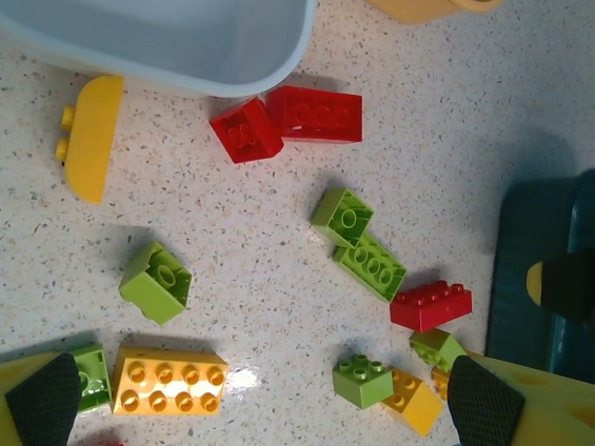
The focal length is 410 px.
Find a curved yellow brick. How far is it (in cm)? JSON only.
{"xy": [92, 136], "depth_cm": 19.4}
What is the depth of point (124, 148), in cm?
23.2
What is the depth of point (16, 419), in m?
0.07
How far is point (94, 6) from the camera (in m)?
0.22
